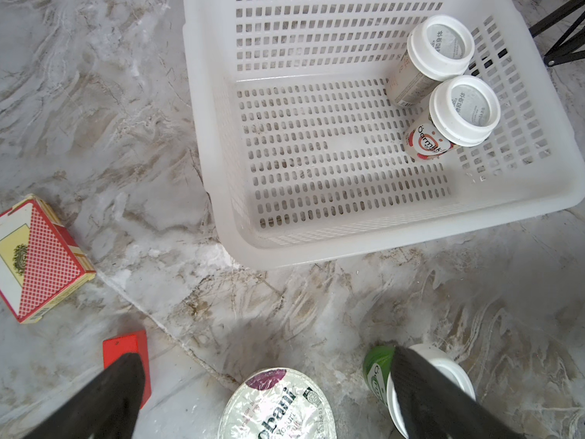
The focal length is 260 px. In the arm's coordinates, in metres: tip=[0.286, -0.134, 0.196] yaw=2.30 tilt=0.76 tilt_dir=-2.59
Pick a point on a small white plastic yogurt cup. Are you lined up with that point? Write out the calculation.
Small white plastic yogurt cup: at (458, 121)
Spot straight below the gripper: (241, 318)
Gap right in the image: about 0.201 m
Gap up in the image: about 0.172 m
Image right, in the arm's axes = (cos(yaw), sin(yaw)) = (cos(2.30), sin(2.30)) = (-0.666, 0.746)
Image up, in the arm's axes = (-sin(yaw), cos(yaw)) = (-0.746, -0.666)
Move = gap right * image right + gap up * image up = 0.201 * (-0.666, 0.746) + 0.172 * (-0.746, -0.666) = (-0.262, 0.035) m
Goal = tip + move = (0.286, -0.134) + (-0.262, 0.035) = (0.024, -0.099) m
Length of the move = sqrt((-0.262)^2 + 0.035^2) = 0.264 m
Lined up (within 0.02 m)? 0.264 >= 0.02, so no
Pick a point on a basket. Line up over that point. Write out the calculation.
Basket: at (317, 188)
Spot straight below the gripper: (241, 318)
Gap right in the image: about 0.085 m
Gap up in the image: about 0.133 m
Image right, in the arm's axes = (cos(yaw), sin(yaw)) = (cos(2.30), sin(2.30)) = (-0.666, 0.746)
Image up, in the arm's axes = (-sin(yaw), cos(yaw)) = (-0.746, -0.666)
Move = gap right * image right + gap up * image up = 0.085 * (-0.666, 0.746) + 0.133 * (-0.746, -0.666) = (-0.156, -0.025) m
Goal = tip + move = (0.286, -0.134) + (-0.156, -0.025) = (0.130, -0.159) m
Length of the move = sqrt((-0.156)^2 + (-0.025)^2) = 0.158 m
Lined up to begin with (within 0.02 m)? 0.158 >= 0.02, so no
